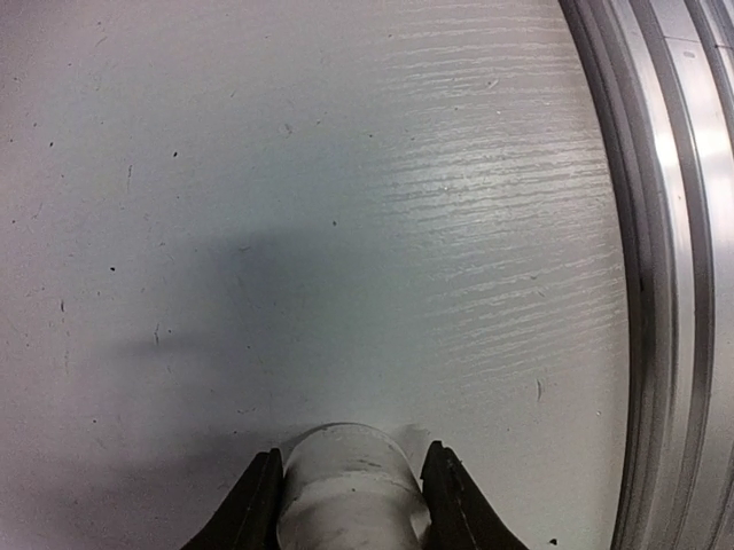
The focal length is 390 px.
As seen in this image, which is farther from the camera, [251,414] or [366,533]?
[251,414]

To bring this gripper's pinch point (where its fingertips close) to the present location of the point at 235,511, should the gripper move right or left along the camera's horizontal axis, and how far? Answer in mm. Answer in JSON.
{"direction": "left", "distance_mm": 24}

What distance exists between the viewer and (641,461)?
10.0 cm

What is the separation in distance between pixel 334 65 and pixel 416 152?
3.5cm

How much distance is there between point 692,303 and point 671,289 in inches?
0.39

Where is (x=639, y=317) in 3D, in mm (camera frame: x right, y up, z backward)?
(88, -16, -100)

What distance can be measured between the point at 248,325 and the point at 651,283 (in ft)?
0.399

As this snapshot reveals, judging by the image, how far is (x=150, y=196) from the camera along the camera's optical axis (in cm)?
10.5

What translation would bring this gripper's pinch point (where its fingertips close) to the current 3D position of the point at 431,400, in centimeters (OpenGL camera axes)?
(2.1, 1.4, -1.2)

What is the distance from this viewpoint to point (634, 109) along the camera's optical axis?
0.090m

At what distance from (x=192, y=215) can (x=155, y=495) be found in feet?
0.330

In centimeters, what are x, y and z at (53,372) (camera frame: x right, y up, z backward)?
(-11.2, -3.9, -11.0)

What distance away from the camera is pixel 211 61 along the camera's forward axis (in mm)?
101

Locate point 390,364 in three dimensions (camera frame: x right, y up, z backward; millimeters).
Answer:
(9, -27, -105)

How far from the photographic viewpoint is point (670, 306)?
0.093 m

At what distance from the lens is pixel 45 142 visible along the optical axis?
4.13 inches

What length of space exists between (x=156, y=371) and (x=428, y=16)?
13.6cm

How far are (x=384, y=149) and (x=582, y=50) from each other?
0.241 feet

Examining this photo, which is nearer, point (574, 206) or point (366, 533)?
point (366, 533)

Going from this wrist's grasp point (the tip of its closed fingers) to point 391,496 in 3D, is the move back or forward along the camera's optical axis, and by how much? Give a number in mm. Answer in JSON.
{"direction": "back", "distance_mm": 23}

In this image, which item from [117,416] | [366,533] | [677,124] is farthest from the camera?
[117,416]

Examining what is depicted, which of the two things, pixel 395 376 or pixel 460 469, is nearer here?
pixel 460 469

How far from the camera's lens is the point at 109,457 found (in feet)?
0.366

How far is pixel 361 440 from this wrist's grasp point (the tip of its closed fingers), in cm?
0.7

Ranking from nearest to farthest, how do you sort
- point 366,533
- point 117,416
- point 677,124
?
point 366,533 < point 677,124 < point 117,416

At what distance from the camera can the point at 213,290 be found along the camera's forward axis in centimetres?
10.6

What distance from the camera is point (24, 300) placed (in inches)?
4.30
